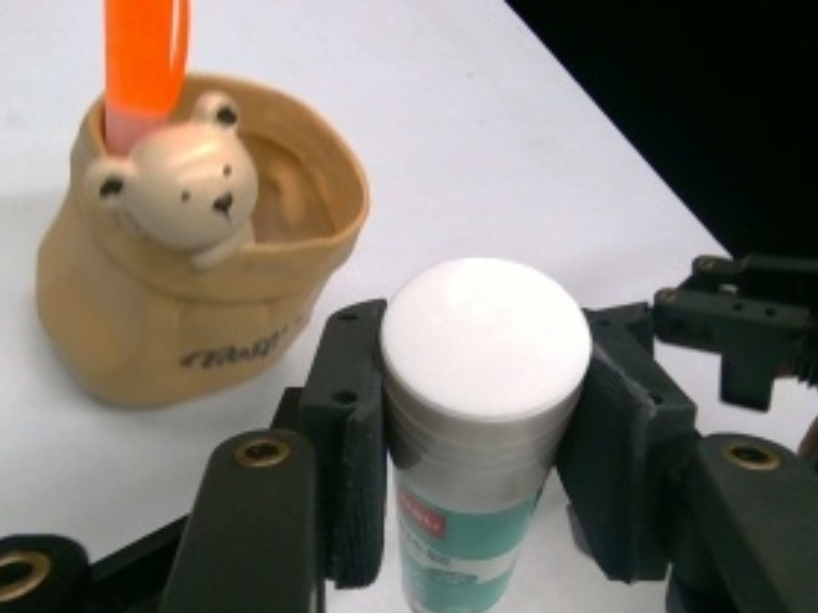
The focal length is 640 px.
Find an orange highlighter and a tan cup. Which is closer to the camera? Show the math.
Orange highlighter: pixel (153, 83), depth: about 14.0 cm
Tan cup: pixel (162, 329), depth: about 16.8 cm
Compare the depths: 14.0 < 16.8
Answer: orange highlighter
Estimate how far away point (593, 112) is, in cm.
50.3
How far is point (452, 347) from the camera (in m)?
0.09
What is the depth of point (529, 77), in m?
0.48
